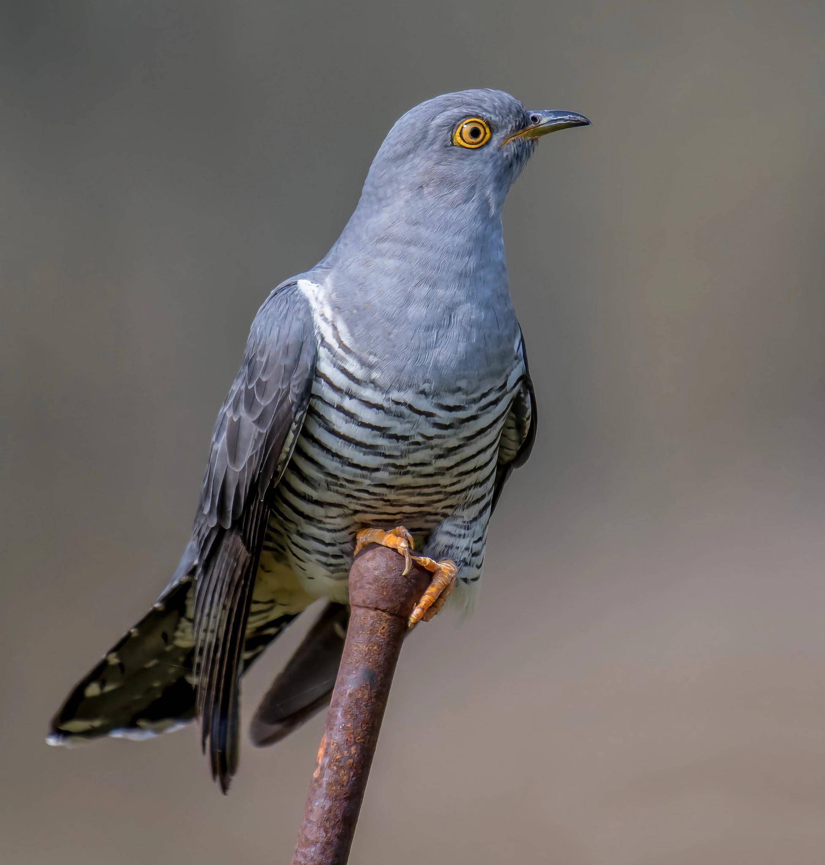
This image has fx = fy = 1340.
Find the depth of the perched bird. The perched bird is at a depth of 36cm.
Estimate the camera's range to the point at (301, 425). The range from the camera to the point at (301, 425) is 36cm.
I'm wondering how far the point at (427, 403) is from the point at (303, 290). The distance from the point at (303, 290) to the point at (427, 403) is 5cm.
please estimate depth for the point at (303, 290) In this image, the depth of the point at (303, 290) is roughly 37cm.
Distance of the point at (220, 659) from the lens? The distance from the camera to the point at (220, 659) is 37cm.
